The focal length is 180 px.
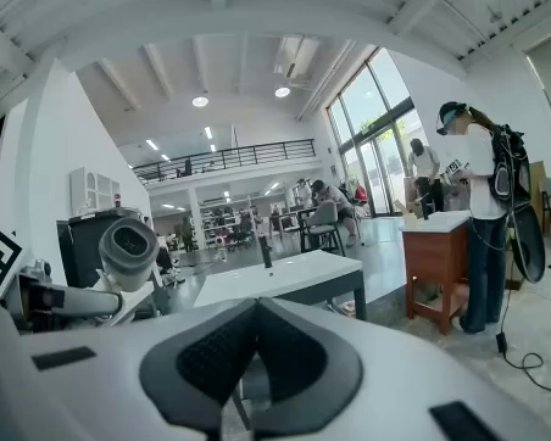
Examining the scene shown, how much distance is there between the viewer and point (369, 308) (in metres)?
1.227

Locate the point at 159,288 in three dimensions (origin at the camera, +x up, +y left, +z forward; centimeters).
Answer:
(-67.4, 111.3, 153.8)

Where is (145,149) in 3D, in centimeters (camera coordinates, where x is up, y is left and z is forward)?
(291.2, 533.8, 620.0)

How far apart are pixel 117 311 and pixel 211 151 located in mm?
7800

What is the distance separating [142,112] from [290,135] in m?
6.276

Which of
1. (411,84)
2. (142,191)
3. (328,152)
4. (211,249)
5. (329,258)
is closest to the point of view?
(329,258)

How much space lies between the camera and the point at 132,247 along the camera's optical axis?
6.90 inches

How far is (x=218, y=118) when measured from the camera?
653.8 centimetres

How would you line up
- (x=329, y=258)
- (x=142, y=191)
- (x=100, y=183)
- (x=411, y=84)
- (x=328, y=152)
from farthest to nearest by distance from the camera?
(x=328, y=152) > (x=142, y=191) > (x=411, y=84) > (x=100, y=183) > (x=329, y=258)

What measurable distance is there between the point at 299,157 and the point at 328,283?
6949 mm

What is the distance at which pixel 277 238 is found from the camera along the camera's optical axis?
565.4 centimetres

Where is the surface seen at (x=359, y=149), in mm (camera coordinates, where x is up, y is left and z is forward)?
(2248, -2705, 5414)

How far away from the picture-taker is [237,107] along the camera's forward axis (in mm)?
6617

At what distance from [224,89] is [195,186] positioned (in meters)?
4.103

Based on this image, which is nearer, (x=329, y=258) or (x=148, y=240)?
(x=148, y=240)

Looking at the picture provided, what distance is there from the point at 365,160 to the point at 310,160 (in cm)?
232.8

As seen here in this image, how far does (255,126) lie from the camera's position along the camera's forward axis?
6.939 meters

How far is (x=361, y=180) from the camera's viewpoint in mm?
5681

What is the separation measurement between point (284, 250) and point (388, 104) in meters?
4.546

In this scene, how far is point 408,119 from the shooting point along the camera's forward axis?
3.555 m

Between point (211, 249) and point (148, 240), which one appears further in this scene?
point (211, 249)

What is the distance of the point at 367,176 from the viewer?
5.478 metres

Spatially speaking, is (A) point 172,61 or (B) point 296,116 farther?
(B) point 296,116
